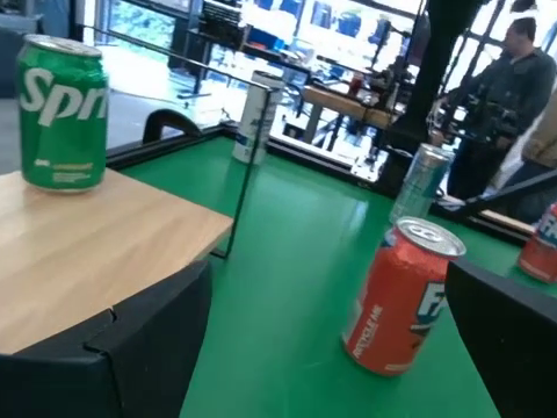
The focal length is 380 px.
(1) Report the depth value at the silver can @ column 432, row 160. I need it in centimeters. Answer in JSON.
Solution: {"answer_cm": 58.3}
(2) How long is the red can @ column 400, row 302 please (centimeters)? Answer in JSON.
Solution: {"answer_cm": 13.4}
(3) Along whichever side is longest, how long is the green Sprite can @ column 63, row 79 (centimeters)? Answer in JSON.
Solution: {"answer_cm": 12.6}
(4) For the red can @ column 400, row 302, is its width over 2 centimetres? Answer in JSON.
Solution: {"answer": true}
